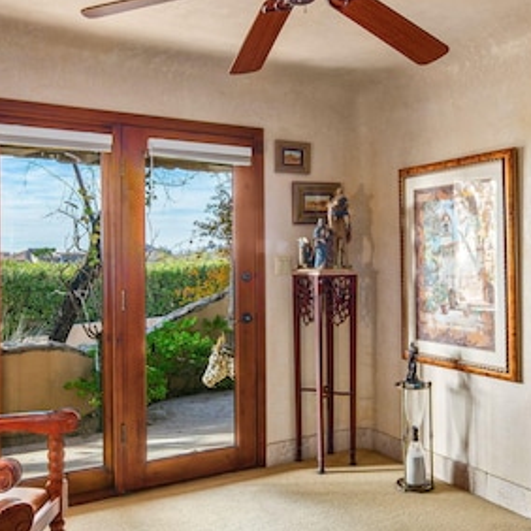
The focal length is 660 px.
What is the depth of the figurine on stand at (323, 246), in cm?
401.6
